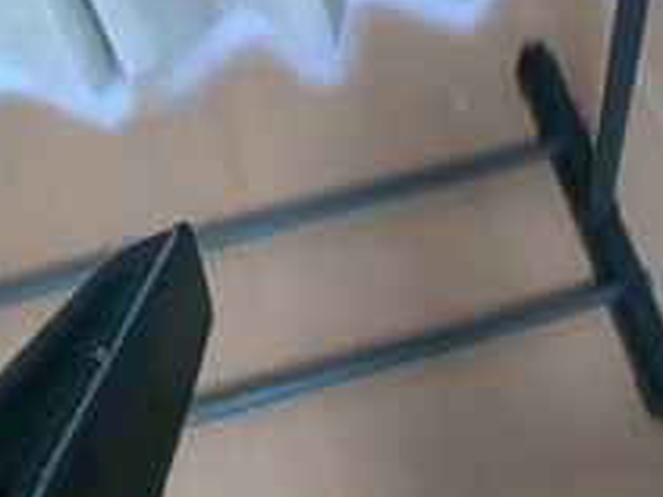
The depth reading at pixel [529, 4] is 108 cm.
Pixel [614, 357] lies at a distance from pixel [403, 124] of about 32 cm.
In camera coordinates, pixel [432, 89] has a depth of 104 cm.
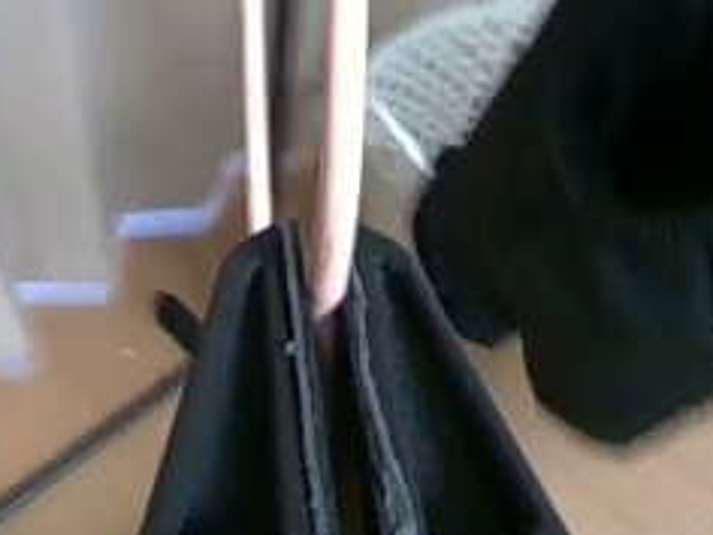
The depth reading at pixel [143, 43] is 117 cm.
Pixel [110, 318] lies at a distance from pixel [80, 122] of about 37 cm.
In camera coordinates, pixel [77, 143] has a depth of 111 cm.
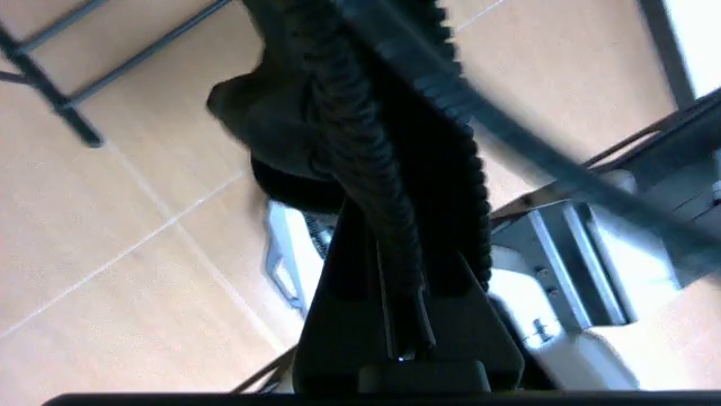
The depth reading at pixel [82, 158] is 102 cm.
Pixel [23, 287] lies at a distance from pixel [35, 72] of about 60 cm.
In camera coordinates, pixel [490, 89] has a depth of 118 cm.
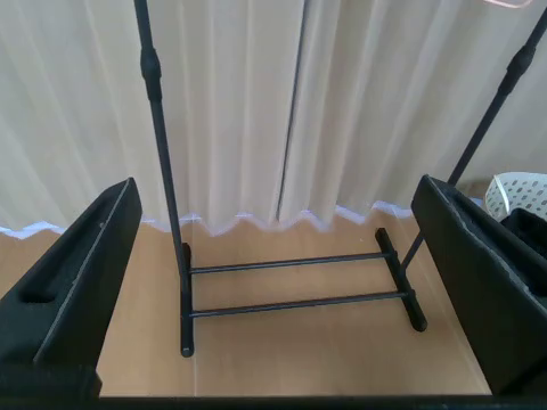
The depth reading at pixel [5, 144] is 108 cm.
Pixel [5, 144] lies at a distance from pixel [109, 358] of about 72 cm.
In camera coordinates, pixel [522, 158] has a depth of 142 cm.
